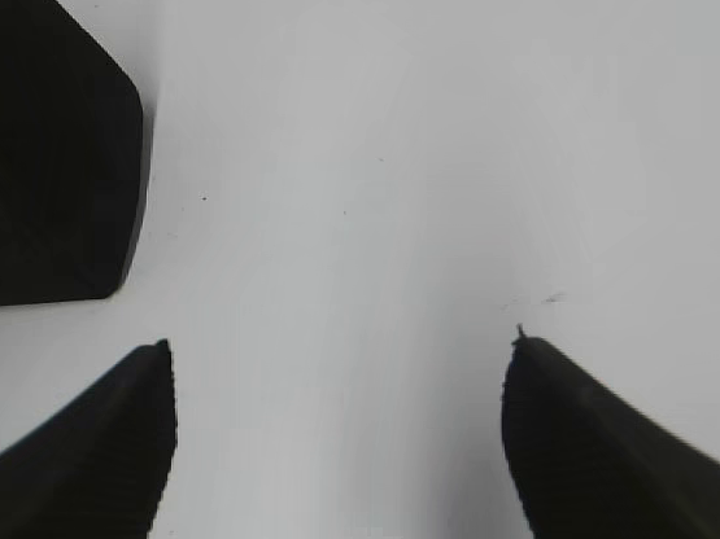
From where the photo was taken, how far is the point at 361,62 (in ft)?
1.543

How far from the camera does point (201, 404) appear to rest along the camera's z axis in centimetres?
38.5

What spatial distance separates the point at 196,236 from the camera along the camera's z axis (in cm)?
42.7

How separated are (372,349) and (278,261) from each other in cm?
8.6

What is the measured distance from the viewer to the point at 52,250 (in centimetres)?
34.9

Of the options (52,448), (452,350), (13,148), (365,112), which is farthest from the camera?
(365,112)

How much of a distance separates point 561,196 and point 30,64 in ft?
1.054

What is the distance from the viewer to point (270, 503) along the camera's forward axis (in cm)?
36.3

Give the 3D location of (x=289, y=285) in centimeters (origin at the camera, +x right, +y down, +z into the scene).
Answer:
(-4.5, 1.0, 40.9)

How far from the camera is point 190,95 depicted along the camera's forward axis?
0.469 meters

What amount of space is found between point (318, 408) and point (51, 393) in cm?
16.7

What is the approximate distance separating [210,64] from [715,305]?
38.1cm

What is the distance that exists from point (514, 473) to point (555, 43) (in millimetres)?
417

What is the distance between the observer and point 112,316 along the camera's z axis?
1.343ft

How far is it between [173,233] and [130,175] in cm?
5.0

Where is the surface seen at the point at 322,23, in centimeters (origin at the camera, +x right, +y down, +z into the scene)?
(-2.9, -18.8, 48.6)

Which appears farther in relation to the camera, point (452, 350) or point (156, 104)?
point (156, 104)

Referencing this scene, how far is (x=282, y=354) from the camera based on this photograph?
1.289ft

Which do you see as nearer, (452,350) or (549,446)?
(549,446)

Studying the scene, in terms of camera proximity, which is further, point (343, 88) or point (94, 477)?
point (343, 88)

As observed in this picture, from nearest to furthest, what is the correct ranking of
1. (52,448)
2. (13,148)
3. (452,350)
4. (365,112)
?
(52,448), (13,148), (452,350), (365,112)

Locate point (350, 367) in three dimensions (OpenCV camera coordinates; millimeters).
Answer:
(-6, 60, 387)

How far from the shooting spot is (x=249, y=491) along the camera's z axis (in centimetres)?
36.5
